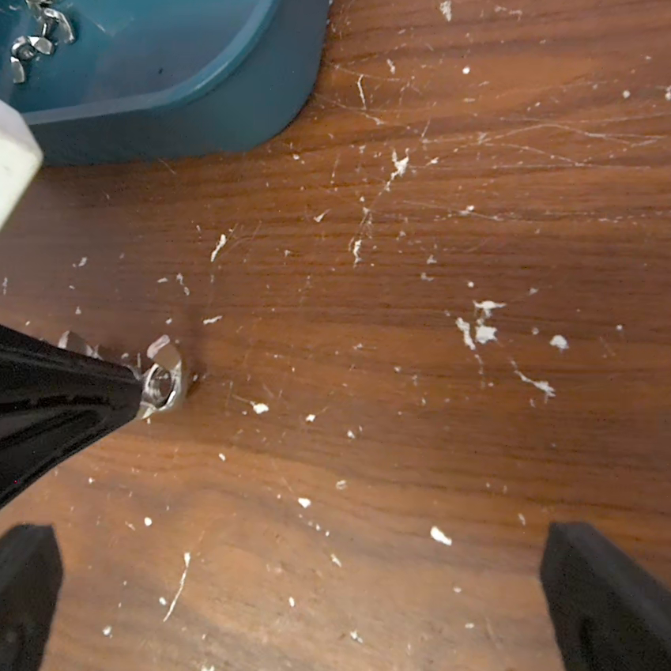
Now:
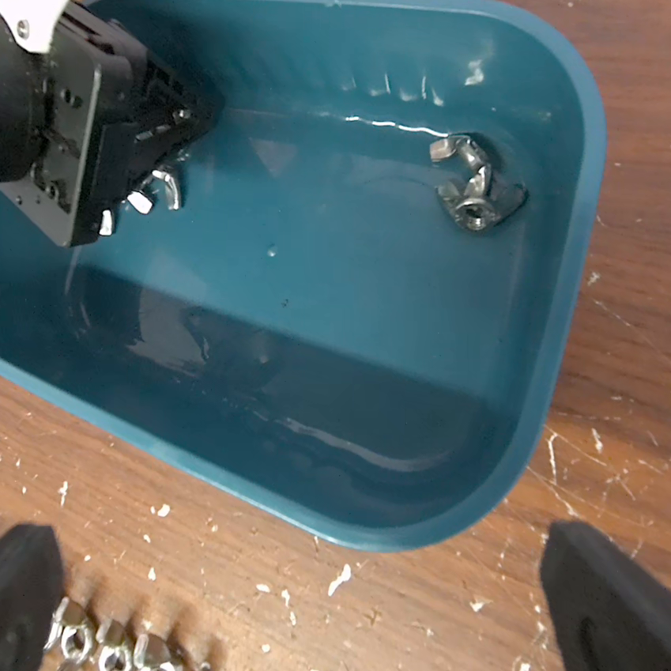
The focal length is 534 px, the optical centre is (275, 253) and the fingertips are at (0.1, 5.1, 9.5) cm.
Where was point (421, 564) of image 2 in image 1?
[277, 208]
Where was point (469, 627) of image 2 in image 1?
[315, 235]
